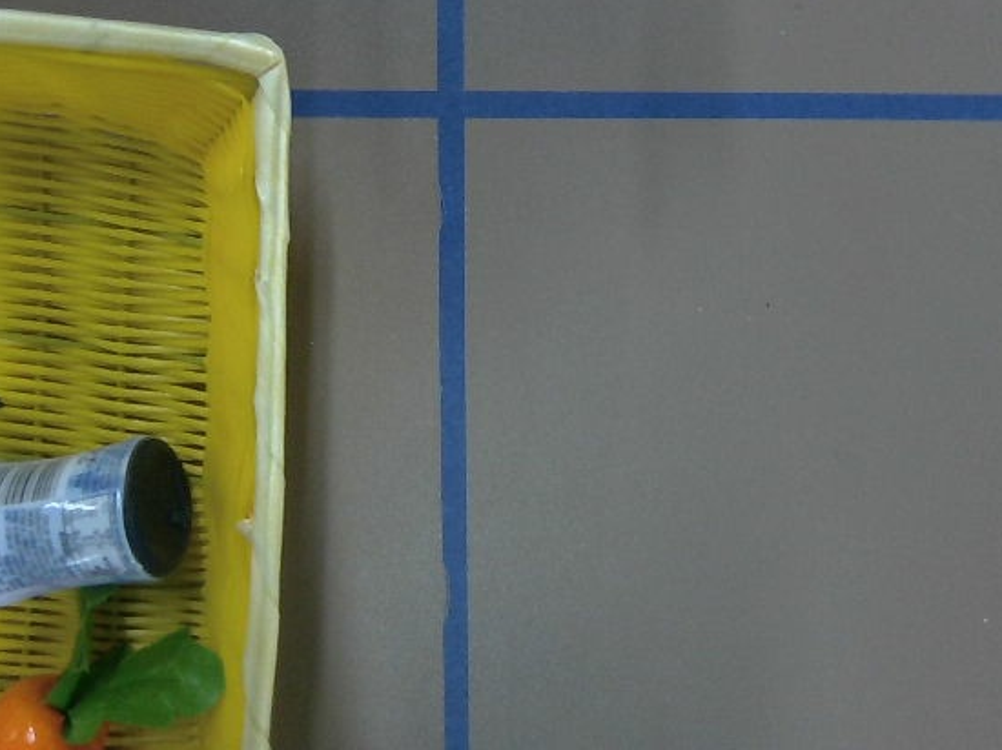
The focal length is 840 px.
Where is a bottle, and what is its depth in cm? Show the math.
Position in the image: (64, 523)
Opposite edges: (48, 459), (69, 588)
Apparent span = sqrt((69 - 48)^2 + (588 - 459)^2) = 131 px
Physical span: about 4.3 cm
Distance = focal length * physical span / apparent span = 840 * 4.3 / 131 = 27.6 cm
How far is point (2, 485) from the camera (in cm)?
27.5
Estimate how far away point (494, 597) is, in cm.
33.8
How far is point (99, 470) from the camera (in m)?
0.272
